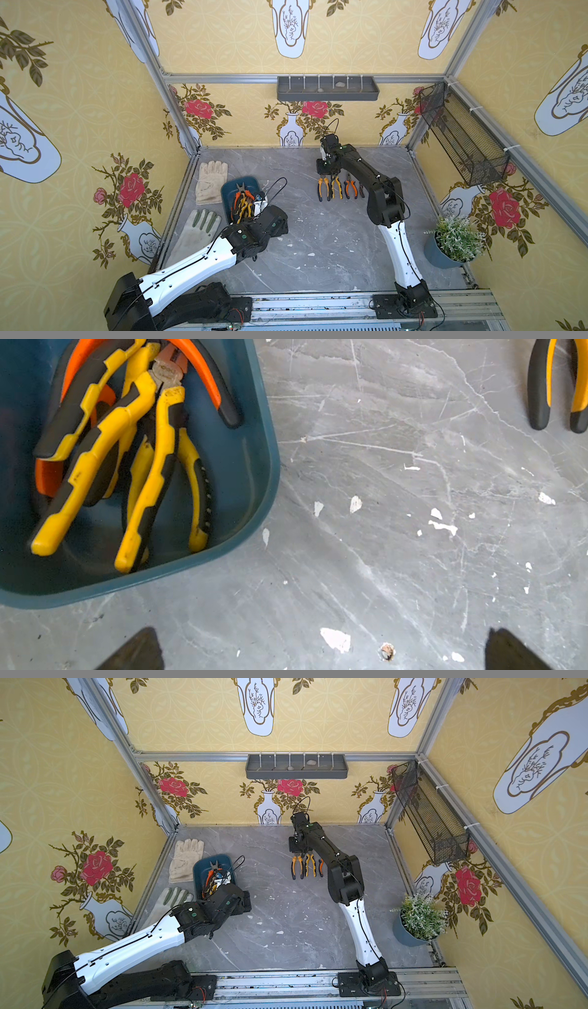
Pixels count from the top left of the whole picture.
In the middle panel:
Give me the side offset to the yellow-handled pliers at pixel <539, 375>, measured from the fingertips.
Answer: Right: 200 mm.
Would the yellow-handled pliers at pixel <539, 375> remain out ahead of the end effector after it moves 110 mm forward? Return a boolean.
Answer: True
